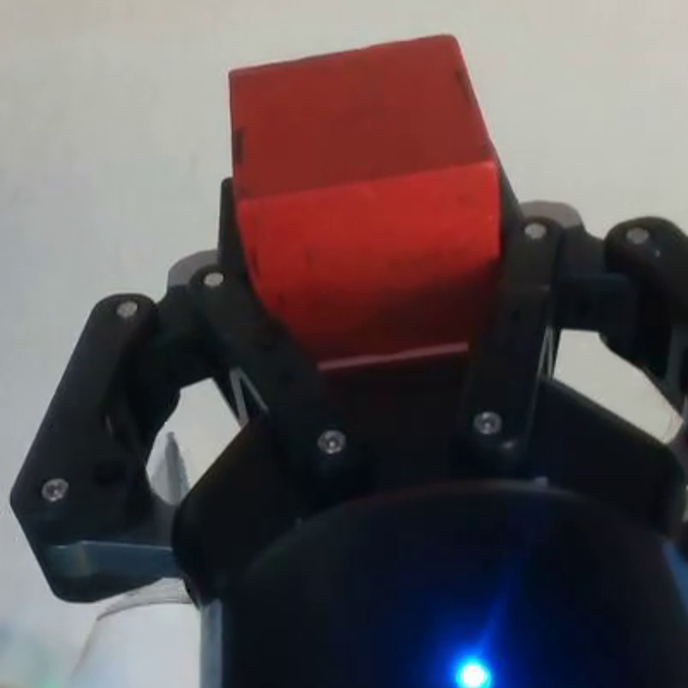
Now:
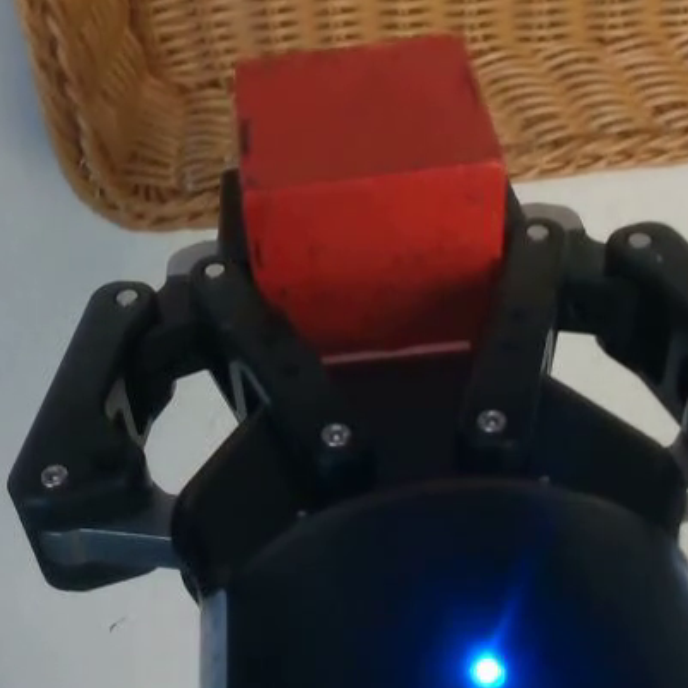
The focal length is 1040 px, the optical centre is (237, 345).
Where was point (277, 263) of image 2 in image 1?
moved
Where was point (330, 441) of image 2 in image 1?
moved
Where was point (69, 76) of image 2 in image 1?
out of view
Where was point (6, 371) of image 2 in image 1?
out of view
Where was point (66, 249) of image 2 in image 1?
out of view
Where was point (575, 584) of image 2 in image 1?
on the gripper
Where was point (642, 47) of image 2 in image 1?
out of view
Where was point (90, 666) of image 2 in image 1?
out of view
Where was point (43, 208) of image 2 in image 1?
out of view
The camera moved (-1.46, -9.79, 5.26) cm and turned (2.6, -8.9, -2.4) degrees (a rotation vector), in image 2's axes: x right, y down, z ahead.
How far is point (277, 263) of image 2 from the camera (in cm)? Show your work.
Match in image 1: it moved, so can't triangulate
Estimated depth ≈ 17.3 cm
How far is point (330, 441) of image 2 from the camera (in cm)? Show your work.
Match in image 1: it moved, so can't triangulate
Estimated depth ≈ 13.7 cm
